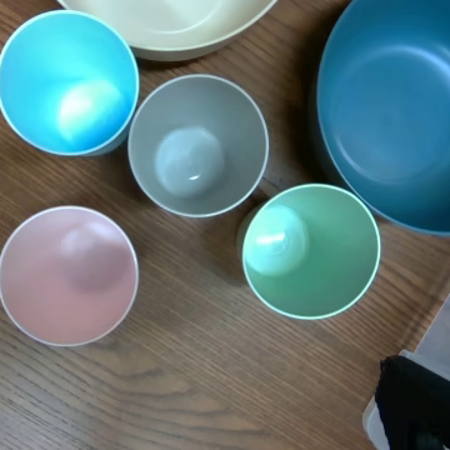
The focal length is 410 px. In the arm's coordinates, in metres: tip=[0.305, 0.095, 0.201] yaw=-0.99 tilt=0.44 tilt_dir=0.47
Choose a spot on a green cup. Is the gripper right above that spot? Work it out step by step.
Green cup: pixel (308, 239)
Going straight down, the gripper lands at: (167, 265)
Gap right in the image ~ 0.105 m
Gap up in the image ~ 0.020 m
Image right, in the arm's axes = (cos(yaw), sin(yaw)) = (cos(-0.99), sin(-0.99)) = (0.549, -0.836)
Image up, in the arm's axes = (-sin(yaw), cos(yaw)) = (0.836, 0.549)
Move = gap right * image right + gap up * image up = 0.105 * (0.549, -0.836) + 0.020 * (0.836, 0.549) = (0.074, -0.077) m
New position = tip + move = (0.305, 0.095) + (0.074, -0.077) = (0.379, 0.018) m
Length of the move = sqrt(0.074**2 + (-0.077)**2) = 0.107 m
Lined up (within 0.02 m)? 0.107 >= 0.02, so no
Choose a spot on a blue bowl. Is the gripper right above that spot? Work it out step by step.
Blue bowl: pixel (449, 79)
Going straight down, the gripper lands at: (167, 265)
Gap right in the image ~ 0.213 m
Gap up in the image ~ 0.142 m
Image right, in the arm's axes = (cos(yaw), sin(yaw)) = (cos(-0.99), sin(-0.99)) = (0.549, -0.836)
Image up, in the arm's axes = (-sin(yaw), cos(yaw)) = (0.836, 0.549)
Move = gap right * image right + gap up * image up = 0.213 * (0.549, -0.836) + 0.142 * (0.836, 0.549) = (0.236, -0.100) m
New position = tip + move = (0.305, 0.095) + (0.236, -0.100) = (0.541, -0.005) m
Length of the move = sqrt(0.236**2 + (-0.100)**2) = 0.256 m
Lined up (within 0.02 m)? 0.256 >= 0.02, so no
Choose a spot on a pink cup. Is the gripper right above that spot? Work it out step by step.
Pink cup: pixel (69, 273)
Going straight down, the gripper lands at: (167, 265)
Gap right in the image ~ -0.072 m
Gap up in the image ~ -0.006 m
Image right, in the arm's axes = (cos(yaw), sin(yaw)) = (cos(-0.99), sin(-0.99)) = (0.549, -0.836)
Image up, in the arm's axes = (-sin(yaw), cos(yaw)) = (0.836, 0.549)
Move = gap right * image right + gap up * image up = -0.072 * (0.549, -0.836) + (-0.006) * (0.836, 0.549) = (-0.045, 0.057) m
New position = tip + move = (0.305, 0.095) + (-0.045, 0.057) = (0.260, 0.152) m
Length of the move = sqrt((-0.045)**2 + 0.057**2) = 0.073 m
Lined up (within 0.02 m)? 0.073 >= 0.02, so no
